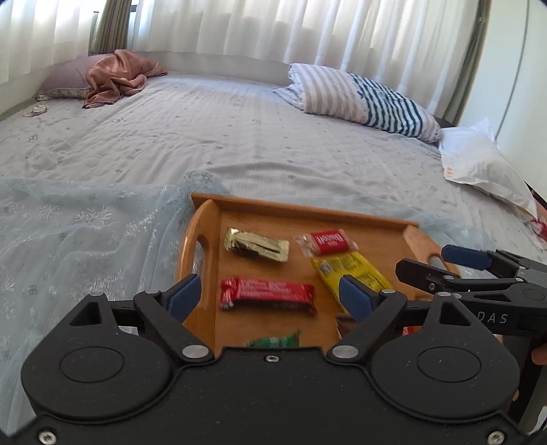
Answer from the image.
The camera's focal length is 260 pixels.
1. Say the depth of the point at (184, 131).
Roughly 0.543m from the viewpoint.
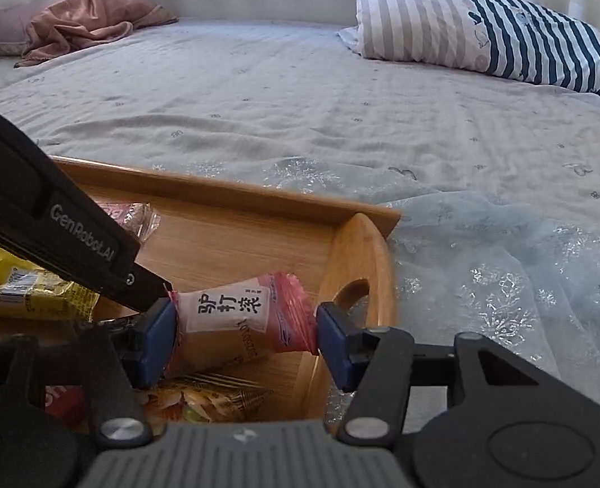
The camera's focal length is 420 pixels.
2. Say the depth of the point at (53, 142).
Roughly 0.379m from the viewpoint.
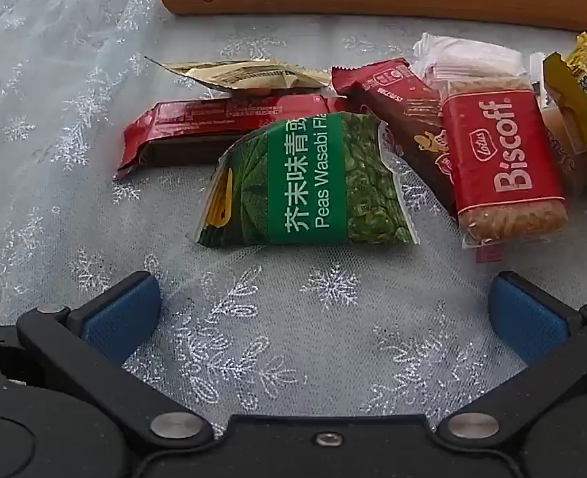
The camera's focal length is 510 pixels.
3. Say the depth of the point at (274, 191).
Roughly 0.155m from the viewpoint.
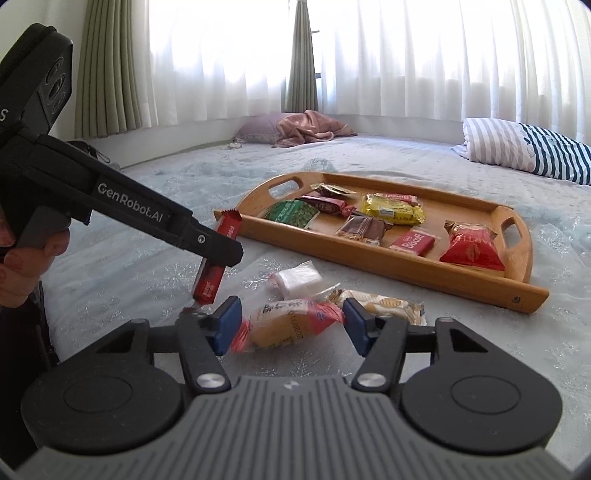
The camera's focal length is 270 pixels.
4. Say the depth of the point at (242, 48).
Roughly 1.221m from the viewpoint.
